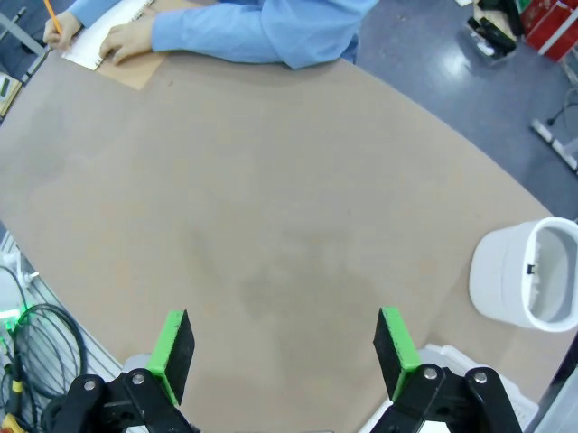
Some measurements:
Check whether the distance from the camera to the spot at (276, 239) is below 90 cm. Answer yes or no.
yes
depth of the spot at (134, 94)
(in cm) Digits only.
49.2
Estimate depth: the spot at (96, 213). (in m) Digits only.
0.467
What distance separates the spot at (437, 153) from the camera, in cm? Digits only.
45.1
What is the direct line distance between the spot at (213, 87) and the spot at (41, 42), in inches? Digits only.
84.3
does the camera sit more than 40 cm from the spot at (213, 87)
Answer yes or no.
yes
